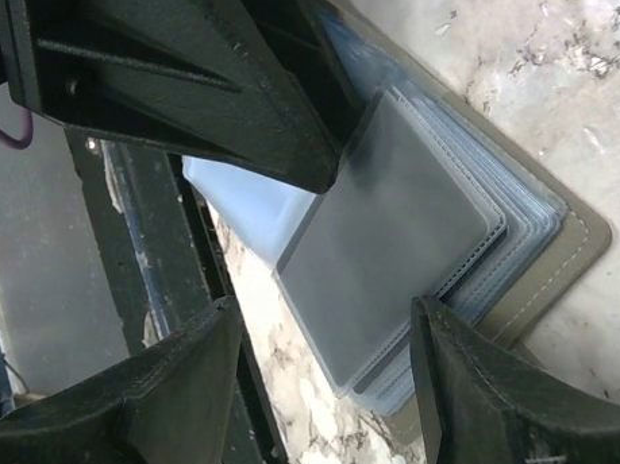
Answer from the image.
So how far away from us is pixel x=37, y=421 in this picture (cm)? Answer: Approx. 6.9 centimeters.
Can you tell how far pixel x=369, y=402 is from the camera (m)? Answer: Approx. 0.175 meters.
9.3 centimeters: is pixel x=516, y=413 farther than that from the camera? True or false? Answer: False.
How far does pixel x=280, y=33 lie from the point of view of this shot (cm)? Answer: Approx. 15.3 centimeters.
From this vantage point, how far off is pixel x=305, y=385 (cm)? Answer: Approx. 22.4 centimeters.
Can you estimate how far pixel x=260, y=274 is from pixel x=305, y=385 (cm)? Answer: Approx. 5.2 centimeters.
